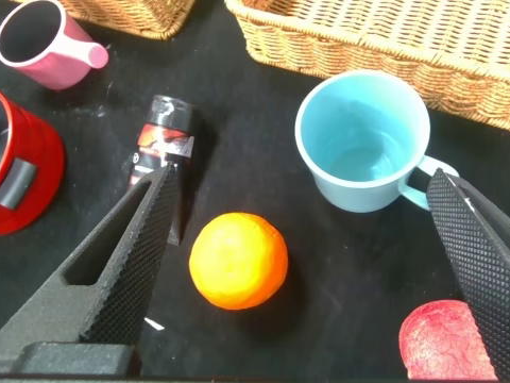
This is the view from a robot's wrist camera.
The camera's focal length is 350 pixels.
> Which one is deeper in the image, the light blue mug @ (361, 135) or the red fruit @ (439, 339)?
The light blue mug is further.
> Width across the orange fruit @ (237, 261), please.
About 6.7 centimetres, judging by the image.
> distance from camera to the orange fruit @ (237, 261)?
Roughly 23.3 centimetres from the viewpoint.
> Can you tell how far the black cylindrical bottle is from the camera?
It's roughly 30.8 centimetres from the lens.
